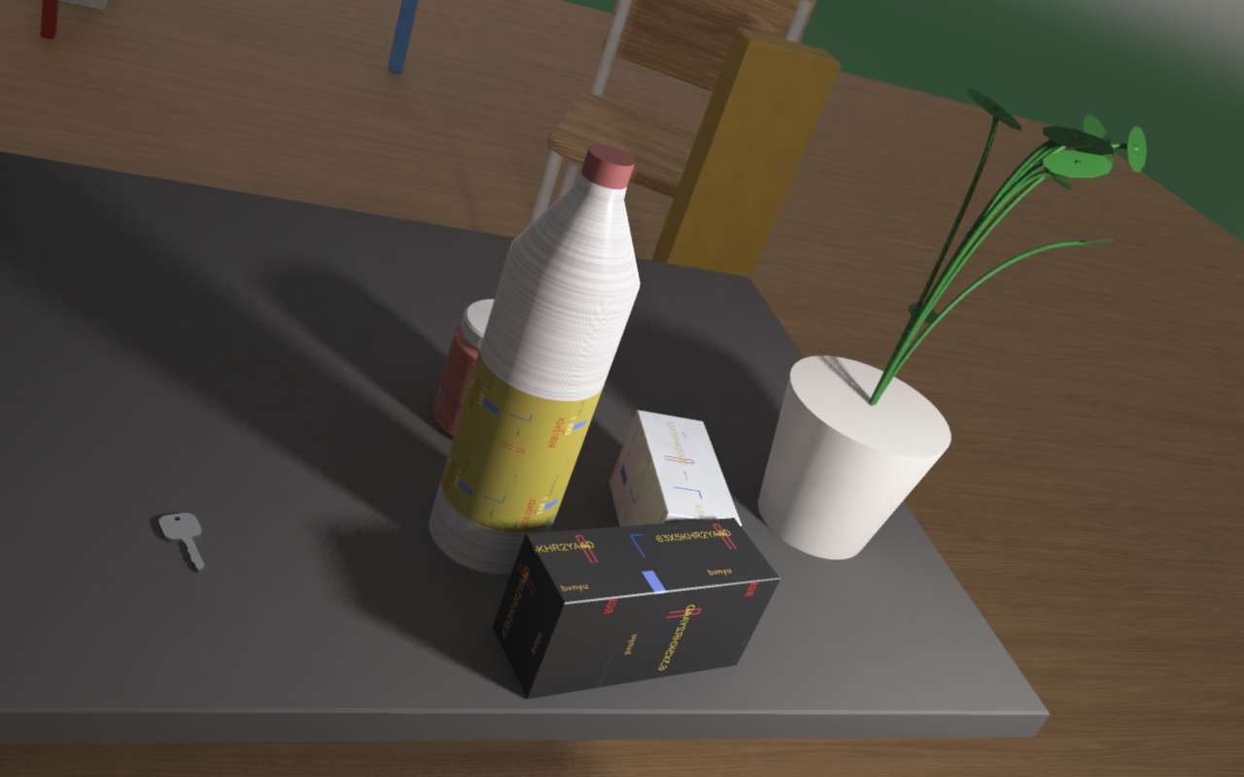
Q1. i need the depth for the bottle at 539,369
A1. 0.746m.

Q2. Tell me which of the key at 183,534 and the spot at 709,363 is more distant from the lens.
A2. The spot at 709,363.

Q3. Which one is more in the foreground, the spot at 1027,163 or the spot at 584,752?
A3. The spot at 1027,163.

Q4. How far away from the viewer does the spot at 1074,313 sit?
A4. 3.910m.

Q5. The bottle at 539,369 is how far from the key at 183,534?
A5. 0.262m.

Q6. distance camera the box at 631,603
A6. 0.733m.

